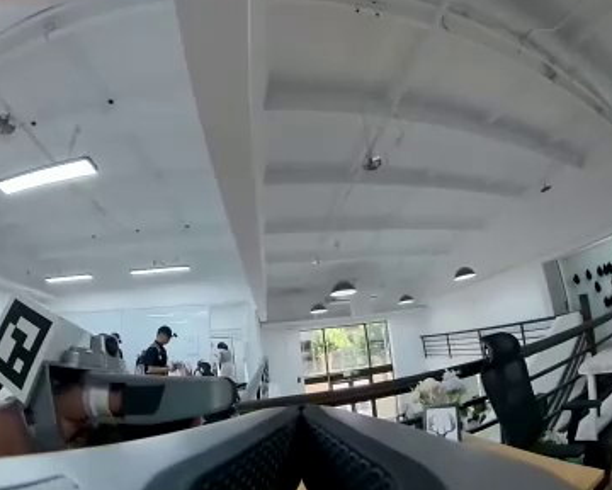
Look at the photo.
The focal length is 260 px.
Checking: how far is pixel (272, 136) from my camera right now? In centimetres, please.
The camera is 326.6cm from pixel (272, 136).

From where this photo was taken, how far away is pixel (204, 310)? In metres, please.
5.679m, roughly.

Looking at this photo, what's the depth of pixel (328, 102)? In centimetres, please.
Pixel (328, 102) sits about 267.1cm away.

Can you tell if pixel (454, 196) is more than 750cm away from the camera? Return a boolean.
false

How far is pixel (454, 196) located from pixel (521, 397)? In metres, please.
4.716m

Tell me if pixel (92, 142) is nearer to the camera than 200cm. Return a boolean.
false

